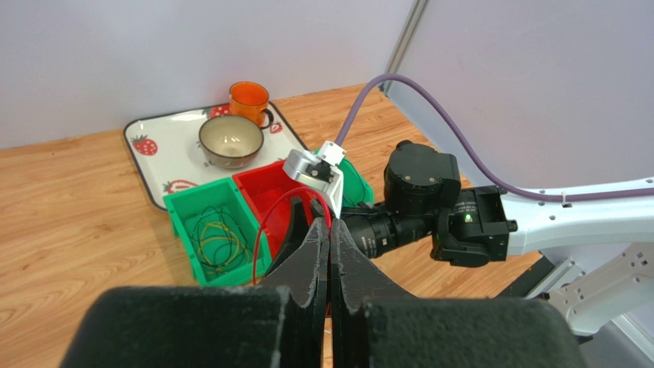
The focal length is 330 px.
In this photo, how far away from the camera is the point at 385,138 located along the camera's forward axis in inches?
36.32

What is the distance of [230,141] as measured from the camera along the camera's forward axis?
2.405 feet

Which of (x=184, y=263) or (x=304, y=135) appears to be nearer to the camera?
(x=184, y=263)

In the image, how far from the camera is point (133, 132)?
0.698 m

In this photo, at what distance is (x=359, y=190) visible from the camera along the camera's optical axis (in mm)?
699

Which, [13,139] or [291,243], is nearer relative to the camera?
[291,243]

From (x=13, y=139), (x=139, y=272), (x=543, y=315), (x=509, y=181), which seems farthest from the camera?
(x=509, y=181)

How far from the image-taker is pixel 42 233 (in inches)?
21.17

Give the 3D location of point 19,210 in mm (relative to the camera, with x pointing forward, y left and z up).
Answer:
(551, 524, -39)

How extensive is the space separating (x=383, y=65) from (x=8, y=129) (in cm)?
92.3

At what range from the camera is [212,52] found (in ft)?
2.301

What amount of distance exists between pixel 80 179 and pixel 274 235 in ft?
1.232

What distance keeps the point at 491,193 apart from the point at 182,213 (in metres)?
0.502

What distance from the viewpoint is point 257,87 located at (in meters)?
0.778

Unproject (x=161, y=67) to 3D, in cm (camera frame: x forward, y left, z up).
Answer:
(66.4, 34.4, 24.2)

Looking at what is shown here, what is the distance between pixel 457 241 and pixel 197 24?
0.617 meters

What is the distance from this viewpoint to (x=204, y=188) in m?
0.578

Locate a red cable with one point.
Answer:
[261,230]
